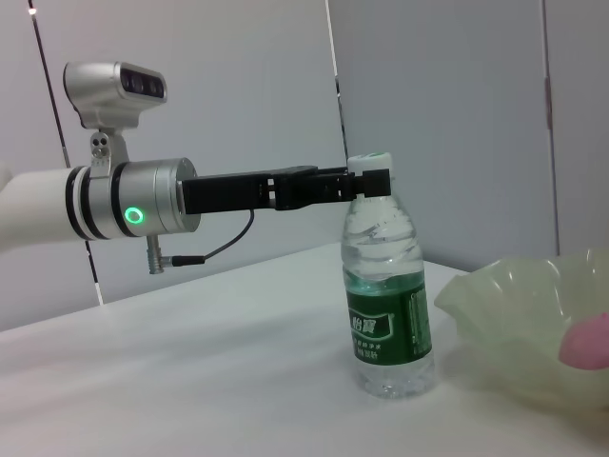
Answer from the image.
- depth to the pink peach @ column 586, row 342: 0.384 metres
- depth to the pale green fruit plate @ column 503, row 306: 0.492 metres
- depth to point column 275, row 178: 0.410 metres
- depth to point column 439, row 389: 0.434 metres
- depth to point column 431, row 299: 0.621 metres
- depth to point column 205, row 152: 0.822 metres
